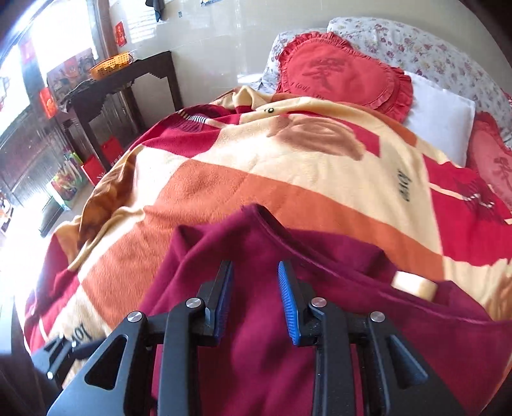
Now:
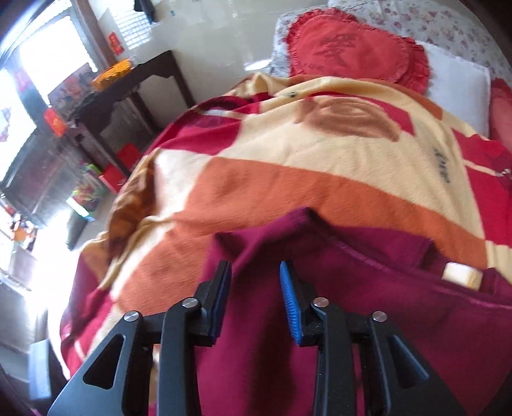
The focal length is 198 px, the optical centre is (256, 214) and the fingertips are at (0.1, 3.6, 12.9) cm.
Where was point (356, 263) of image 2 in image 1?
[302, 265]
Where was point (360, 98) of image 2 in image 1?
[332, 119]
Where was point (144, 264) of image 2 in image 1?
[113, 250]
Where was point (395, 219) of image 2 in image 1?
[345, 227]
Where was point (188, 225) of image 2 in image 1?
[156, 218]
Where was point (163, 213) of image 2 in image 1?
[136, 205]
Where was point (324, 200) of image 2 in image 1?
[280, 205]
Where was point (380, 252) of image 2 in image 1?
[328, 257]
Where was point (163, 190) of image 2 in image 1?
[138, 184]
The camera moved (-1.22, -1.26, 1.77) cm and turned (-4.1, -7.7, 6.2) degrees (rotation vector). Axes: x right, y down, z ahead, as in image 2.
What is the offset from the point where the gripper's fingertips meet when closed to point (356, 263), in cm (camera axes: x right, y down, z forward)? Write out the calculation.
Same point in image 1: (302, 265)
Lens distortion: too large to triangulate
Estimated depth ≈ 11.9 cm
Right of the camera ≈ 6.8 cm
Down from the camera ≈ 3.3 cm
From the fingertips = (right, down, depth) - fingertips = (6.8, 3.3, 11.9) - (0.1, 3.6, 12.9) = (6.7, -0.3, -1.0) cm
Would the fingertips close on that exact spot? no
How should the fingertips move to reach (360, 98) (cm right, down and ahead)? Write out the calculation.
Same point in image 1: (332, 119)
Lens distortion: too large to triangulate
Estimated depth ≈ 20.9 cm
Right of the camera ≈ 14.3 cm
Down from the camera ≈ -16.1 cm
From the fingertips = (right, down, depth) - fingertips = (14.3, -16.1, 20.9) - (0.1, 3.6, 12.9) = (14.2, -19.7, 8.0) cm
Would the fingertips close on that exact spot? no
